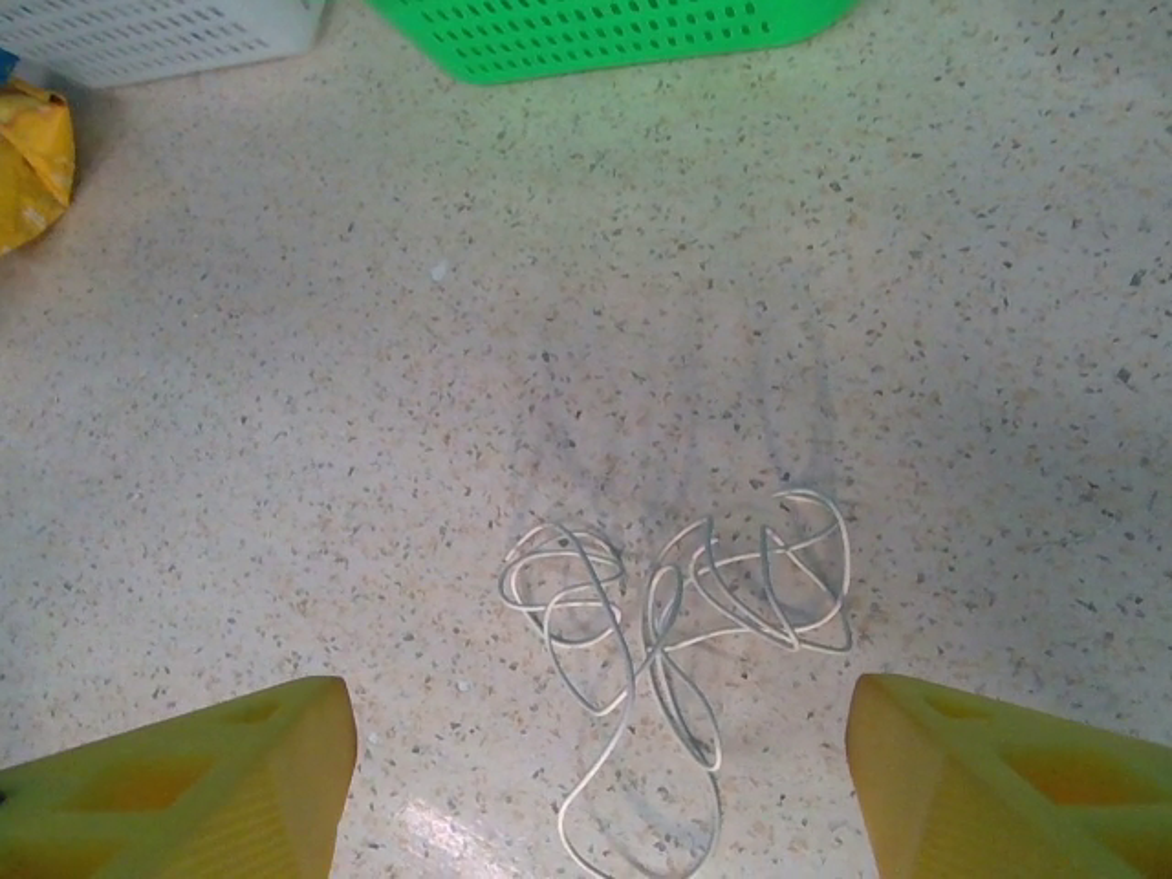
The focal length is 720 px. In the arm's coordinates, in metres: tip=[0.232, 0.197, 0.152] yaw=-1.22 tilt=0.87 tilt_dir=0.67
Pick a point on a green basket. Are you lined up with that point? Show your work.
Green basket: at (486, 41)
Going straight down, the gripper lands at: (763, 708)
Gap right in the image ≈ -0.081 m
Gap up in the image ≈ 0.259 m
Image right, in the arm's axes = (cos(yaw), sin(yaw)) = (cos(-1.22), sin(-1.22)) = (0.344, -0.939)
Image up, in the arm's axes = (-sin(yaw), cos(yaw)) = (0.939, 0.344)
Move = gap right * image right + gap up * image up = -0.081 * (0.344, -0.939) + 0.259 * (0.939, 0.344) = (0.215, 0.165) m
New position = tip + move = (0.232, 0.197) + (0.215, 0.165) = (0.447, 0.362) m
Length of the move = sqrt(0.215^2 + 0.165^2) = 0.271 m
Lined up (within 0.02 m)? 0.271 >= 0.02, so no
